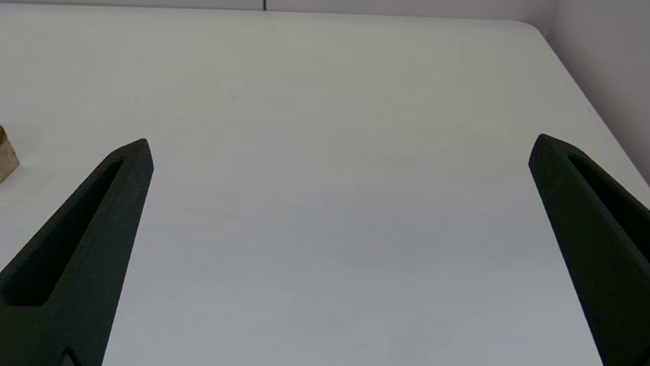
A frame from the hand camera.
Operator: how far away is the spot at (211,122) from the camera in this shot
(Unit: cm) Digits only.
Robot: 47.9
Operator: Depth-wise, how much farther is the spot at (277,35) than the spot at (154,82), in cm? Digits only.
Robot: 10.7
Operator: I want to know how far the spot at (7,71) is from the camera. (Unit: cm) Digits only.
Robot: 55.1
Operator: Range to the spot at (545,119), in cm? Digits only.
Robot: 50.7
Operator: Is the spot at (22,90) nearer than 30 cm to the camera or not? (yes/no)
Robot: no
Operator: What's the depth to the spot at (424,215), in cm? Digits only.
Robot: 38.9
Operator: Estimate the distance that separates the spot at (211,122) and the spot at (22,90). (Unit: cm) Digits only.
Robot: 23.0
